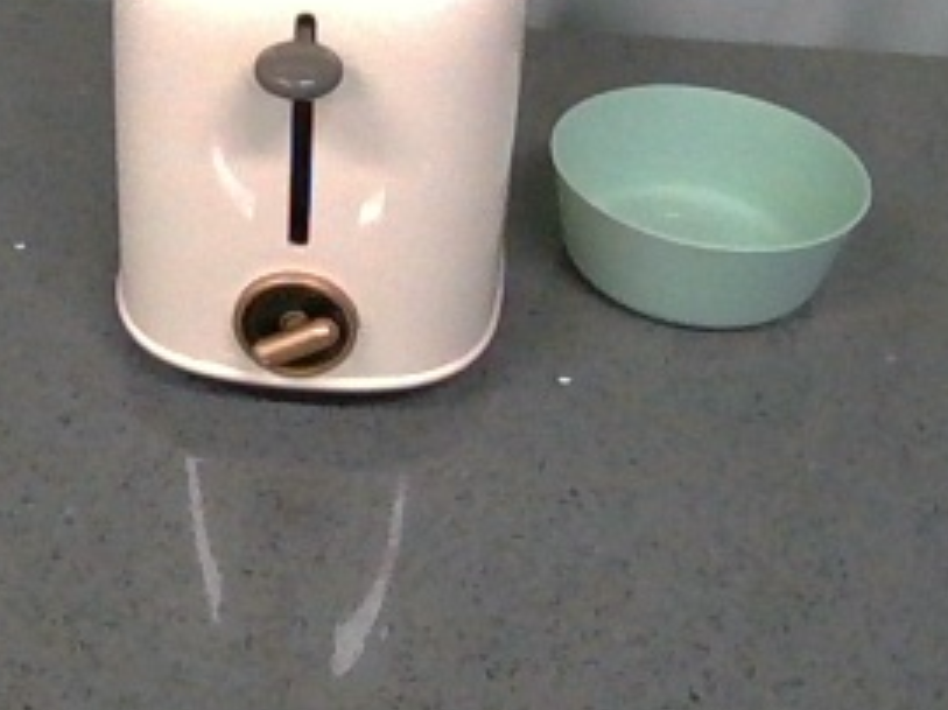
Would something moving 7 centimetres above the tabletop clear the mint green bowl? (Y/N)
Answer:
Y.
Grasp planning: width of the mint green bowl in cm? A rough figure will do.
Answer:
About 11 centimetres.
